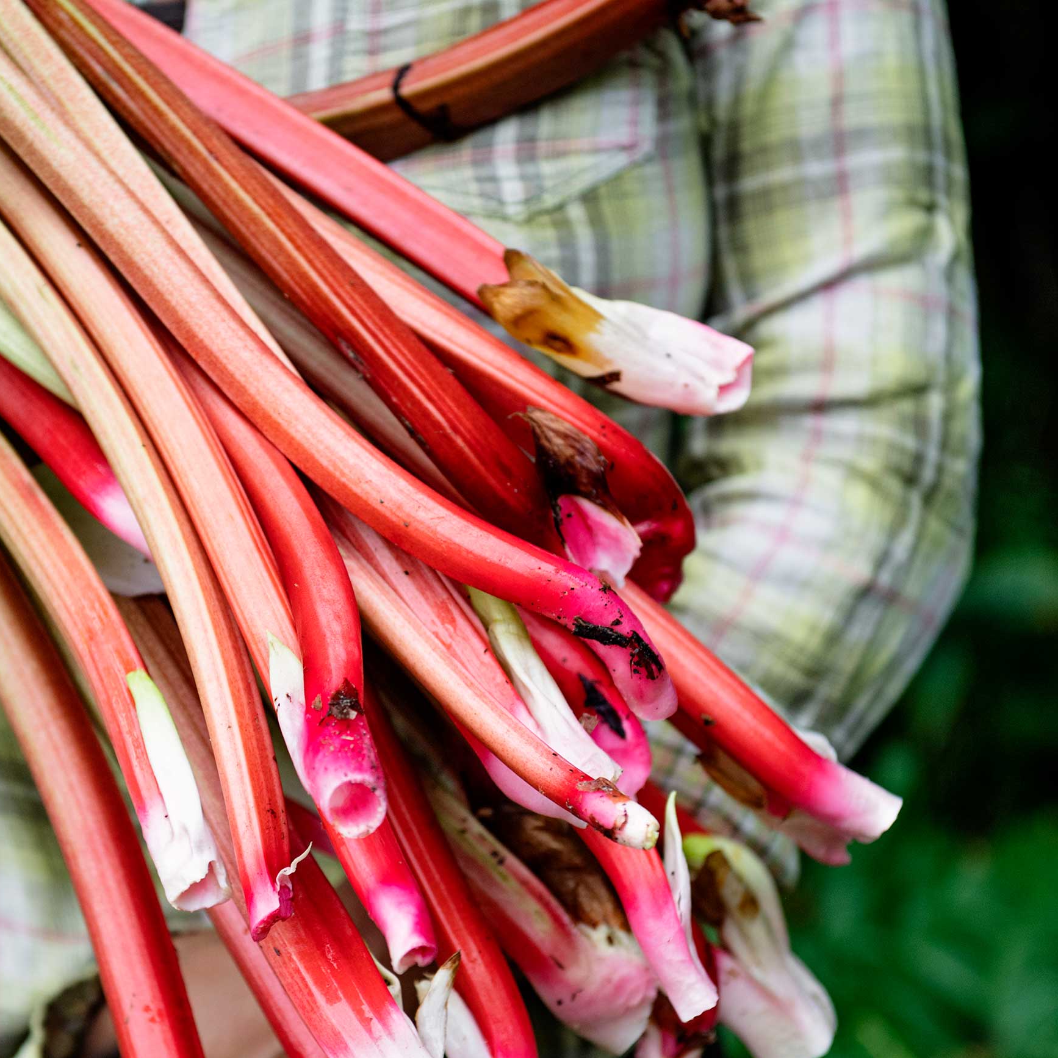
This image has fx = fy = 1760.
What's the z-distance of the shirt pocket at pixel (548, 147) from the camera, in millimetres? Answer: 866 mm
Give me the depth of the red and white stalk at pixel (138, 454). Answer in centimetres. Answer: 70.2 cm
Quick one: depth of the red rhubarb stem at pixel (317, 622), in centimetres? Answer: 66.2 cm
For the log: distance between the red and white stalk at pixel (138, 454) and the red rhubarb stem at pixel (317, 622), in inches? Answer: 4.1 in
